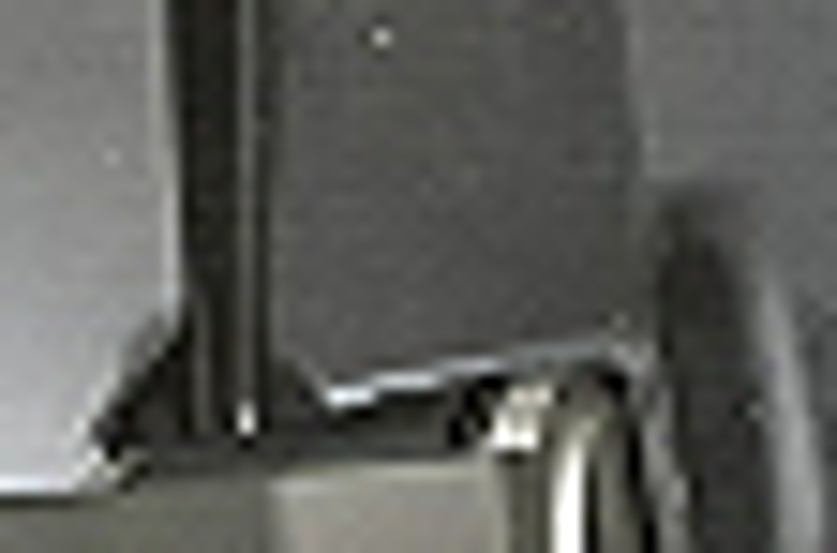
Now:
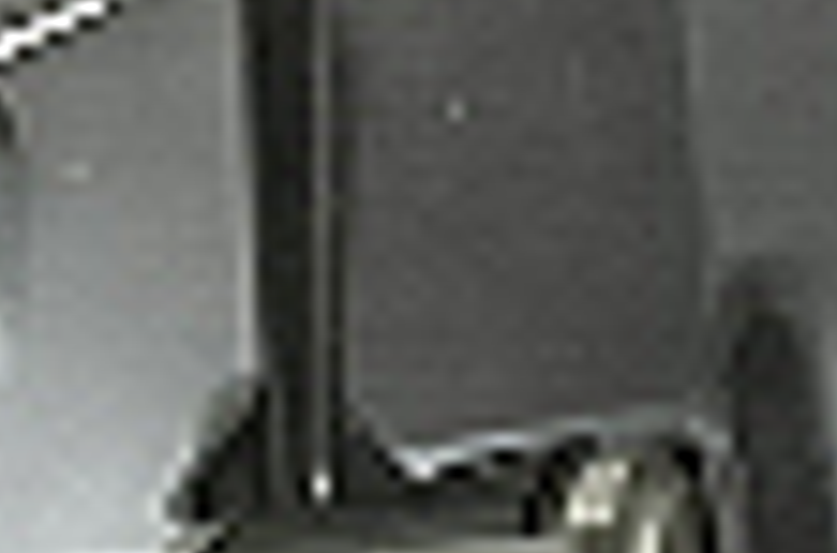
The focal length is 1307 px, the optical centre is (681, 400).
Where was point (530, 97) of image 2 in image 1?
[459, 27]
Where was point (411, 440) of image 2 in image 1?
[336, 370]
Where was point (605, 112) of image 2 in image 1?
[535, 42]
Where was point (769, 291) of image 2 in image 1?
[695, 217]
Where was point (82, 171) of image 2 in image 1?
out of view
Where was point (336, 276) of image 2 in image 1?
[261, 210]
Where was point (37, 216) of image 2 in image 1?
out of view
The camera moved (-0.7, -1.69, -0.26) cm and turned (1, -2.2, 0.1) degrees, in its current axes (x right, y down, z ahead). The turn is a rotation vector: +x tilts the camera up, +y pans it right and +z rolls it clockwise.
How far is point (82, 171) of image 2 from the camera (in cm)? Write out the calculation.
Same point in image 1: out of view, so can't triangulate
Depth by eye ≈ 55.5 cm
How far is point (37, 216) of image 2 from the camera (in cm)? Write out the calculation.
Same point in image 1: out of view, so can't triangulate
Depth by eye ≈ 56.1 cm
